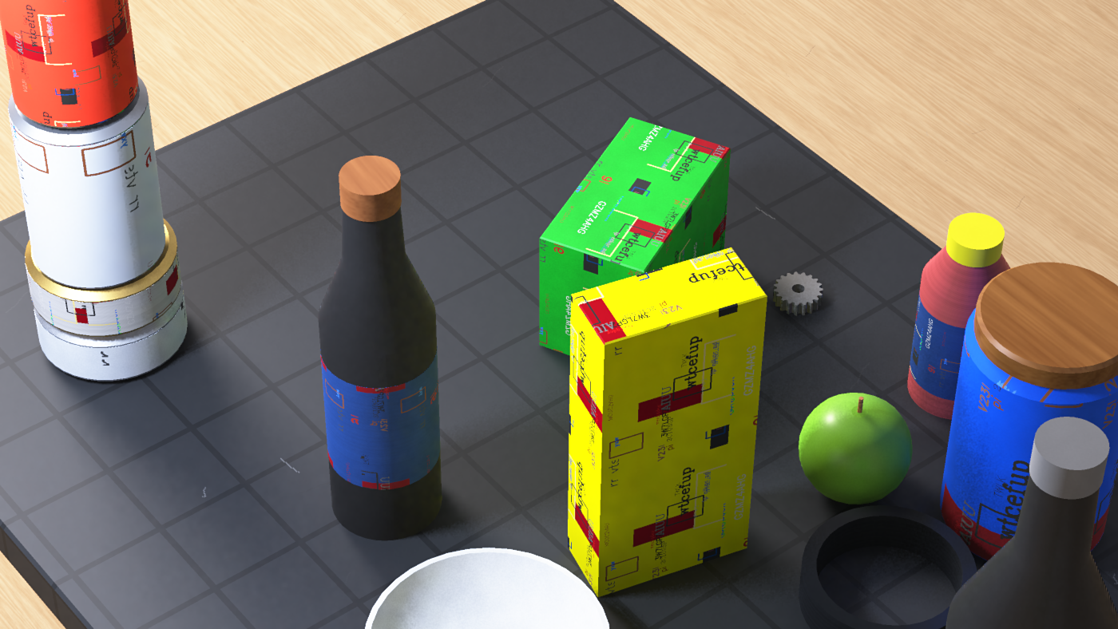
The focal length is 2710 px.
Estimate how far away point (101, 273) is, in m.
1.482
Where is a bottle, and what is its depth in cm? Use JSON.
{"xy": [379, 366], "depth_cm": 136.6}
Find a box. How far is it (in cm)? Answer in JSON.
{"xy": [663, 419], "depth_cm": 135.4}
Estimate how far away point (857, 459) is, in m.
1.438
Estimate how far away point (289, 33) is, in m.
2.989
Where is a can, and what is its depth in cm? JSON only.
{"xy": [92, 196], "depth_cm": 144.5}
